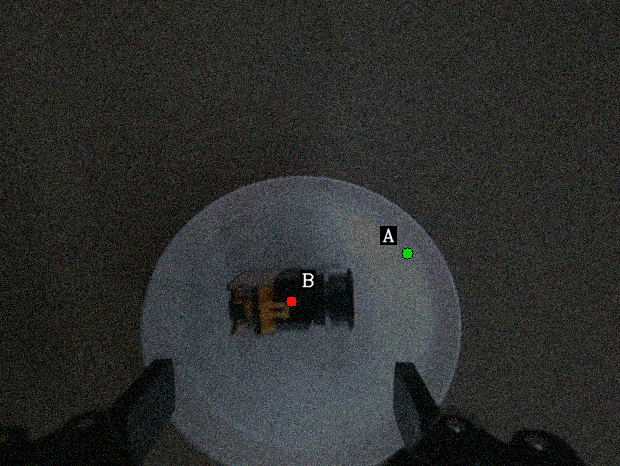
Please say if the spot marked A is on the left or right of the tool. right
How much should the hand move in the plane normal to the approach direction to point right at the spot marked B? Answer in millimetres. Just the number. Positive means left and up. [-1, 21]
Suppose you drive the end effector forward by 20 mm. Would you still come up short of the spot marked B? Yes.
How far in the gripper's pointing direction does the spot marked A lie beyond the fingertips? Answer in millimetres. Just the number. 64
